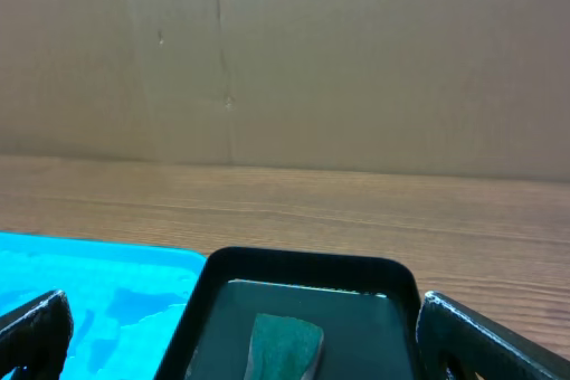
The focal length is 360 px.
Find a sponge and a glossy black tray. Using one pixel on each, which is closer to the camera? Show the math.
Sponge: pixel (286, 341), depth ≈ 27.2 cm
Glossy black tray: pixel (222, 279), depth ≈ 36.6 cm
Compare the depths: 27.2 < 36.6
Closer to the camera: sponge
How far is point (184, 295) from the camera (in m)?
0.36
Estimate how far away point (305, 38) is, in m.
0.53
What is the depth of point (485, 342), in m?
0.07
